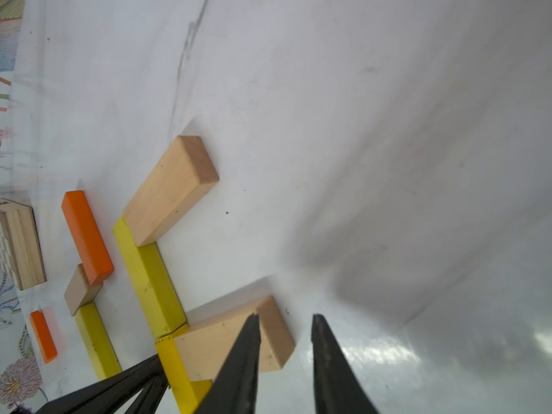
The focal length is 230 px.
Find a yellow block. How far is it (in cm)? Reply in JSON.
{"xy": [144, 265], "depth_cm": 16.2}
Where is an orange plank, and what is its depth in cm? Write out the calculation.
Pixel: (80, 219)
Endpoints: (74, 241), (99, 232)
Size in pixels = sqrt((99 - 74)^2 + (241 - 232)^2) = 27 px
Real size: about 2.7 cm
Distance from the camera = focal length * real size / size in pixels = 230 * 2.7 / 27 = 23.0 cm
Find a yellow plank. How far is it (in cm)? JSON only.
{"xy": [188, 391], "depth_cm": 15.3}
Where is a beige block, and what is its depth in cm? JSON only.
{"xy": [204, 344], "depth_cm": 13.4}
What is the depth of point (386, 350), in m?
0.092
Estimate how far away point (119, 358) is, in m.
0.250
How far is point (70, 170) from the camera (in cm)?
24.3
